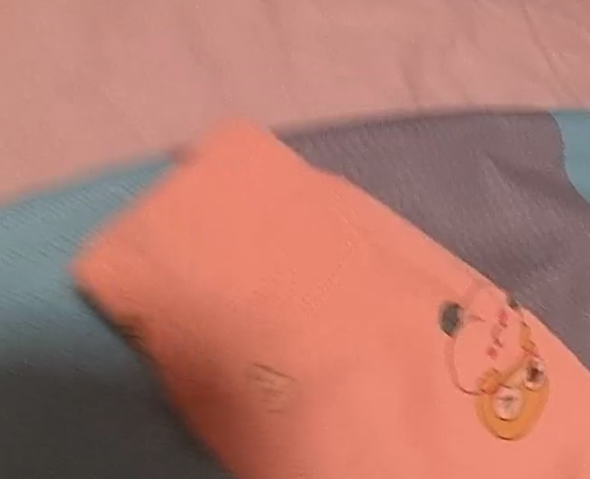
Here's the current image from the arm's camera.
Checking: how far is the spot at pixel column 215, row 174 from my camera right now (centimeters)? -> Roughly 15.4 cm.
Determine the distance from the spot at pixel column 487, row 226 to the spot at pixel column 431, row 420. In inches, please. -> Roughly 3.1 in.
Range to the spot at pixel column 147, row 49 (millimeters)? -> Roughly 181 mm.
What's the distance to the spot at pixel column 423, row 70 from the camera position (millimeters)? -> Roughly 235 mm.
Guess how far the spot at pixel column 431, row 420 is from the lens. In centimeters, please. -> Roughly 14.1 cm.
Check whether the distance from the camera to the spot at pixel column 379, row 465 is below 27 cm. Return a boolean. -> True
